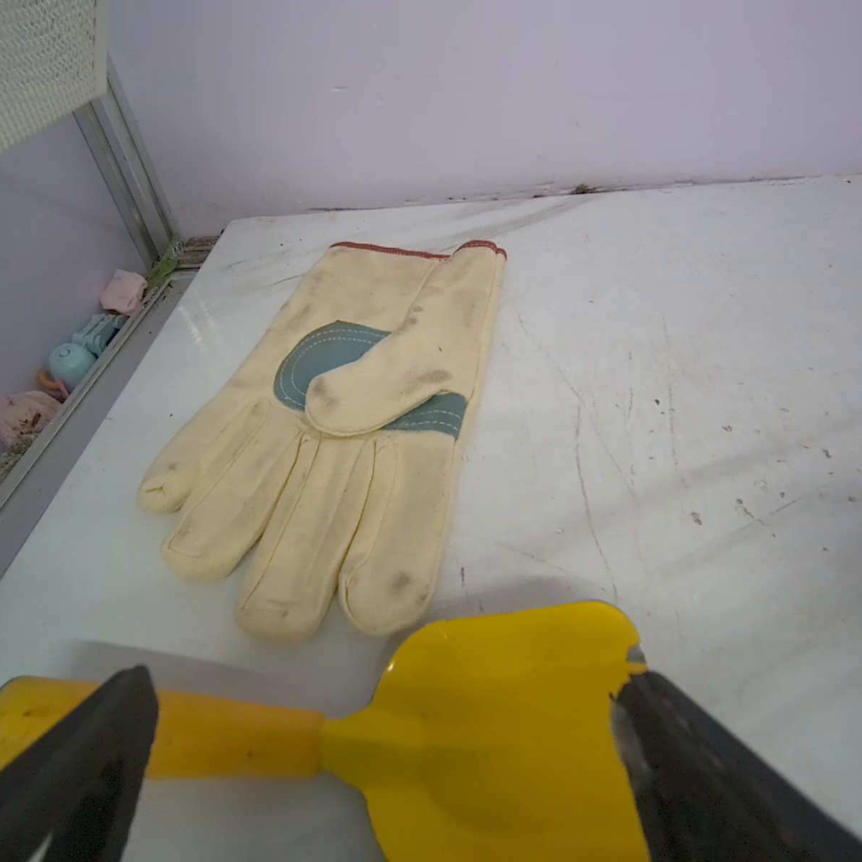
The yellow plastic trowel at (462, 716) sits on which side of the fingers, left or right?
I'm going with right.
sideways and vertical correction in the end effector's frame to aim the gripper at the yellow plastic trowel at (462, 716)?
Move the gripper 2.2cm to the right and 5.8cm down.
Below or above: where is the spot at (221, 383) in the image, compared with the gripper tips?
The spot at (221, 383) appears above the gripper tips in the image.
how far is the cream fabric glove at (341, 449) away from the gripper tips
Around 13.6cm to the cream fabric glove at (341, 449).
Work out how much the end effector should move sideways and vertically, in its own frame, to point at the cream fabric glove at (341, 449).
The alignment correction needed for the cream fabric glove at (341, 449) in the end effector's frame is 2.4cm to the left and 2.2cm down.
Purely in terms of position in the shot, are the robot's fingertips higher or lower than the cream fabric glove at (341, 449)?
The robot's fingertips are lower in the shot.
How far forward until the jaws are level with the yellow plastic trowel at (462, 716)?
About 3.5cm along the axis.
